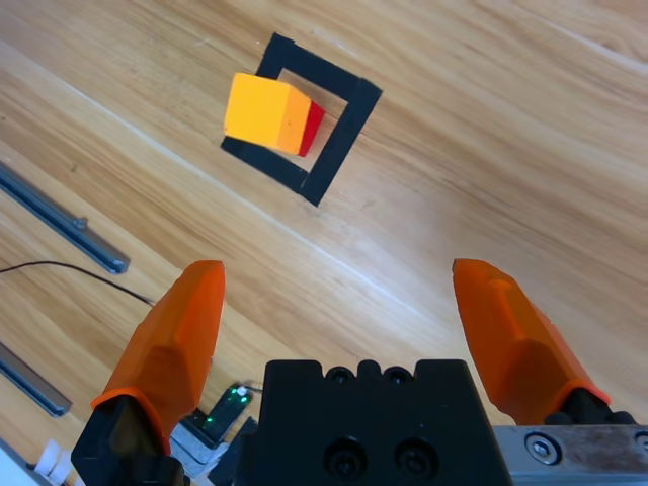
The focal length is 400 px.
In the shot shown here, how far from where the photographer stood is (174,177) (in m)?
0.36

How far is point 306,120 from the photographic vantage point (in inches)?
10.79

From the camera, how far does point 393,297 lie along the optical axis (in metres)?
0.32

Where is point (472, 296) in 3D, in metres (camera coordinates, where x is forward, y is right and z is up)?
(0.131, 0.049, -0.015)

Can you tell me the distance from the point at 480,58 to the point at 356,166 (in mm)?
114

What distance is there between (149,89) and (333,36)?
17.5 centimetres

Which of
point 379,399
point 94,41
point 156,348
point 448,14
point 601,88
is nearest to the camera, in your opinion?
point 379,399

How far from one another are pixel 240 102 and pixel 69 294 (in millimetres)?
308

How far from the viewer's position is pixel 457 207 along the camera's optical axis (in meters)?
0.29

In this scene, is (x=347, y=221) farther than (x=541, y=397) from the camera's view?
Yes

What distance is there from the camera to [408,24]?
28.6cm

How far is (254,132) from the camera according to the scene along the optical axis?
24.4 centimetres

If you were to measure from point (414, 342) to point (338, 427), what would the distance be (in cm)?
25.9

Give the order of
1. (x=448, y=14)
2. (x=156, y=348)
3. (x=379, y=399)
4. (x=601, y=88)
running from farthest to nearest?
(x=448, y=14)
(x=601, y=88)
(x=156, y=348)
(x=379, y=399)

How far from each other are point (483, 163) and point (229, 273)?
228 millimetres

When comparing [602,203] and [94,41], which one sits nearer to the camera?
[602,203]

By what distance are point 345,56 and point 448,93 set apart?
3.27 inches

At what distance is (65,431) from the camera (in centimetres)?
44.1

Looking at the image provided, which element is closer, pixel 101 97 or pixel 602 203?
pixel 602 203

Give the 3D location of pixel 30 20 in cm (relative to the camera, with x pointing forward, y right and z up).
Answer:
(38.5, -28.7, 22.6)

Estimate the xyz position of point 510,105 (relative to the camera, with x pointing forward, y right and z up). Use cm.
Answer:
(27.4, 13.0, 10.1)

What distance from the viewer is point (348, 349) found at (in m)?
0.33

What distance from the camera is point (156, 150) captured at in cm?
36.2
